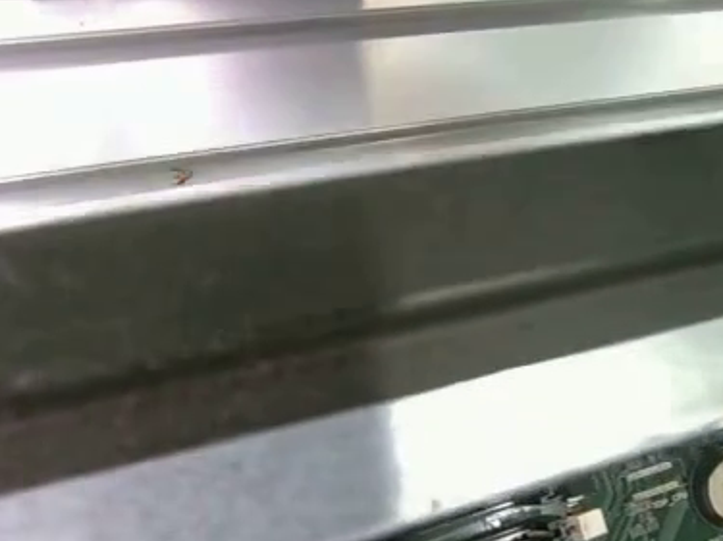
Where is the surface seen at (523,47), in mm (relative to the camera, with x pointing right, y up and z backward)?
(55, 74, -261)

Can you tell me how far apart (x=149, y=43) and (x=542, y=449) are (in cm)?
21.9

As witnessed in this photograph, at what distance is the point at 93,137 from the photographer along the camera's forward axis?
0.725 feet

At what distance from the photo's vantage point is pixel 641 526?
19.6cm

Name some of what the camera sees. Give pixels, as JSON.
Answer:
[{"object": "case", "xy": [388, 262]}]

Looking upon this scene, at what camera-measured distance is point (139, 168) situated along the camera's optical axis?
221 millimetres

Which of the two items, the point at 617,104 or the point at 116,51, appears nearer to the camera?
the point at 116,51

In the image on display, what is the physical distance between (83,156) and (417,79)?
4.04 inches

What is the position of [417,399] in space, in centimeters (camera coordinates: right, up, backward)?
(0.3, -0.7, -3.9)

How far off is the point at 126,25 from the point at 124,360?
0.218 metres

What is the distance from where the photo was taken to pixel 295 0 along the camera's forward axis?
247mm

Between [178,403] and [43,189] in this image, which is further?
[43,189]

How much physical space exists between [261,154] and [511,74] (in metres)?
0.089

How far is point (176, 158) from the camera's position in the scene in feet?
0.736

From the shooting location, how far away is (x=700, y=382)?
4.4cm

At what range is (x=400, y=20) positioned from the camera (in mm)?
254

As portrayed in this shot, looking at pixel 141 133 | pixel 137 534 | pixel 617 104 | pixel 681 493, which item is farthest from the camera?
pixel 617 104

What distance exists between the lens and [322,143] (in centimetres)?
23.5
